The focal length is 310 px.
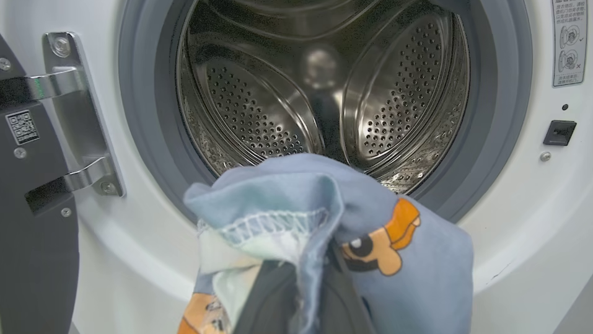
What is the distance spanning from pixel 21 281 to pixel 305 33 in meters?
0.48

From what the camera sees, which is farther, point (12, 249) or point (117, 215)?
point (117, 215)

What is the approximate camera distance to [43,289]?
0.23 metres

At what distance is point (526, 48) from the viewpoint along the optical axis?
0.716 ft

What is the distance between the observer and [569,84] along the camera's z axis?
0.750ft

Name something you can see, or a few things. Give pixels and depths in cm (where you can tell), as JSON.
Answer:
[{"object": "grey ring", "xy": [499, 109]}, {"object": "door", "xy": [8, 233], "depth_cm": 20.0}, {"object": "drum", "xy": [318, 79], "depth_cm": 56.1}]

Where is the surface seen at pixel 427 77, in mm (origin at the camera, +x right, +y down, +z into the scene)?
(250, -170, 569)

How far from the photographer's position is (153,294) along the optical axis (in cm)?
32.7

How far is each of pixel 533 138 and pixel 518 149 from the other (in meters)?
0.01

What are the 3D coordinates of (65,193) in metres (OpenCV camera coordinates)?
(-0.183, 0.021, 0.245)

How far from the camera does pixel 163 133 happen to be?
0.27m

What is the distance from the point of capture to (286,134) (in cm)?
63.0

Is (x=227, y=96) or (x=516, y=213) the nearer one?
(x=516, y=213)

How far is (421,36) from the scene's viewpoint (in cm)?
53.6

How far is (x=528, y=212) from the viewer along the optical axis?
283 millimetres

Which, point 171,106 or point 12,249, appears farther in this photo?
point 171,106

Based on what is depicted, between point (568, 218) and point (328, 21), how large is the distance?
1.393ft

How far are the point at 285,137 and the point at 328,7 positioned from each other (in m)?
0.25
